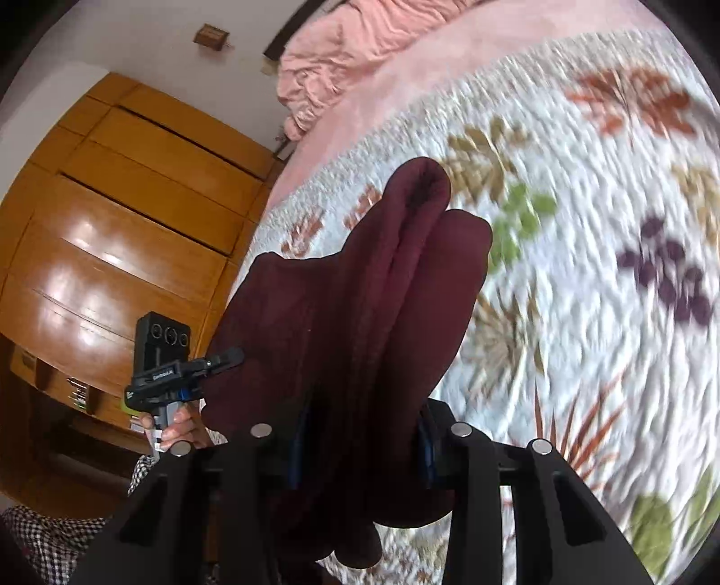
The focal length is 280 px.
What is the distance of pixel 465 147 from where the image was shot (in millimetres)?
261

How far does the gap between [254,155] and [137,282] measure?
1.446 m

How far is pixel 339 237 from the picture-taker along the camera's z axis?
395 millimetres

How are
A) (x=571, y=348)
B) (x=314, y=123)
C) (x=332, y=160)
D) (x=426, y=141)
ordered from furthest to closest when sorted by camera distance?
(x=314, y=123), (x=332, y=160), (x=426, y=141), (x=571, y=348)

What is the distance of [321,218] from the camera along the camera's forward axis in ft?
1.577

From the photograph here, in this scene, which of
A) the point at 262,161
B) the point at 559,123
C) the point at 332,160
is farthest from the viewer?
the point at 262,161

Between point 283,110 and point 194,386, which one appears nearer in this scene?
point 194,386

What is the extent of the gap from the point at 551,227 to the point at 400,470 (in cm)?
19.2

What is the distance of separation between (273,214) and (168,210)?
1388mm

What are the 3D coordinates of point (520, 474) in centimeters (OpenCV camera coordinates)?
(4.8, 5.0, 6.1)

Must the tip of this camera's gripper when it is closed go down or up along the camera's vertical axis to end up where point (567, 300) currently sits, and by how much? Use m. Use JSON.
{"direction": "up", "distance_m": 0.040}

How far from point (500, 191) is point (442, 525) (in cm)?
27.5

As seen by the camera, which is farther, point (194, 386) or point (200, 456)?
point (194, 386)

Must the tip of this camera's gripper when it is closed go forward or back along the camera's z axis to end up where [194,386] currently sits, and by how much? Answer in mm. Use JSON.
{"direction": "forward", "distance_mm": 76}

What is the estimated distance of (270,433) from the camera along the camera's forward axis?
72 mm

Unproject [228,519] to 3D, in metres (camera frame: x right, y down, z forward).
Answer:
(-0.028, 0.044, 0.040)

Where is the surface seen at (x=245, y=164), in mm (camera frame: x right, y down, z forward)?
(-976, -1203, 1968)

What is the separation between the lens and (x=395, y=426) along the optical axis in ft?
0.284

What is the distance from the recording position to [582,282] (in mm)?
137

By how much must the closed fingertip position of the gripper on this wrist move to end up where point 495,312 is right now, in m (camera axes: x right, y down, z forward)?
(0.096, -0.032, 0.053)

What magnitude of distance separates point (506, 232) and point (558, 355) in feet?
0.355

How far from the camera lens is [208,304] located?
66.86 inches

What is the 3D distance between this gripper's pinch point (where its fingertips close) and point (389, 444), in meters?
0.046

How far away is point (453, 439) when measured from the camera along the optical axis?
2.83 inches

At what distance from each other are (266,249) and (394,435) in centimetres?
67.7

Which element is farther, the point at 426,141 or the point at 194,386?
the point at 426,141

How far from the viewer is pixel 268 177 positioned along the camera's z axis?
2.109 meters
